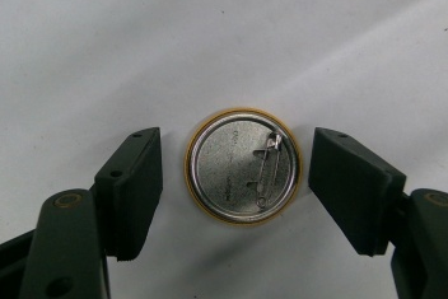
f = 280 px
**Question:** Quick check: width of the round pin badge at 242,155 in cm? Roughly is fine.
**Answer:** Roughly 4 cm.

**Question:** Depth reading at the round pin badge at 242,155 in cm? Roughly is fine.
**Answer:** Roughly 11 cm.

